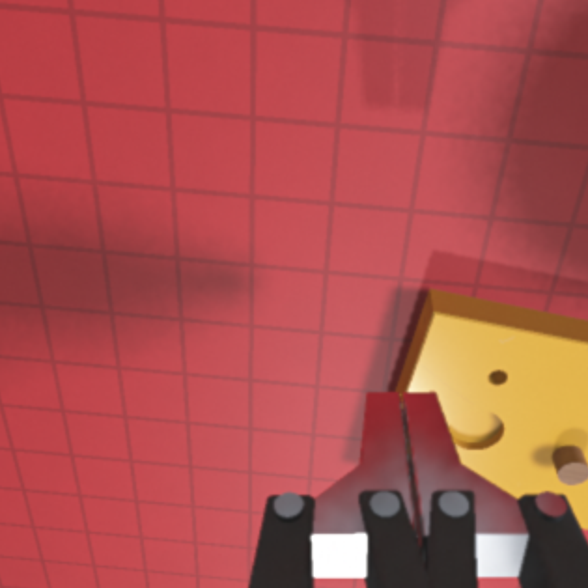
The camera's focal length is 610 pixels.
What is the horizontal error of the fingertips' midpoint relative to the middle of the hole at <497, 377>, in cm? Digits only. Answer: 4
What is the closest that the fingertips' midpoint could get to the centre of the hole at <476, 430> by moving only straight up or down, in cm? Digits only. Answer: 5
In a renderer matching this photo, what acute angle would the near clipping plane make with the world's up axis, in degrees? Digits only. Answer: 57
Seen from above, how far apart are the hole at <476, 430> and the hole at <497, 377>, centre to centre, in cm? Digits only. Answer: 2
